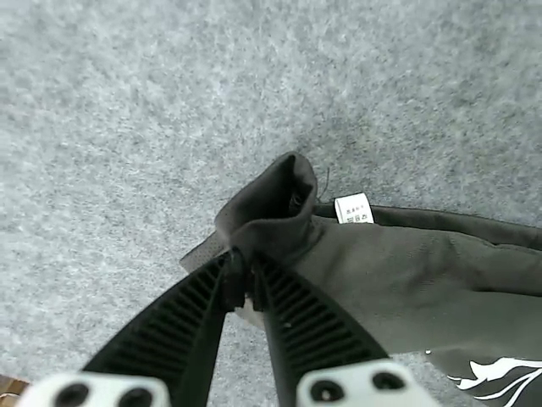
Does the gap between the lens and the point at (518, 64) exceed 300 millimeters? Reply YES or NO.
NO
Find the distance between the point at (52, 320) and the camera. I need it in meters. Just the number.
0.204
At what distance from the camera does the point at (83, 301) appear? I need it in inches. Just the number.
7.8
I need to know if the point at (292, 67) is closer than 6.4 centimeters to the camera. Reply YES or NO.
NO
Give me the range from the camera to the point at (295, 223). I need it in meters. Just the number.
0.147
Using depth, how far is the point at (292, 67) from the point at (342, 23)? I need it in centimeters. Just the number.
2.3
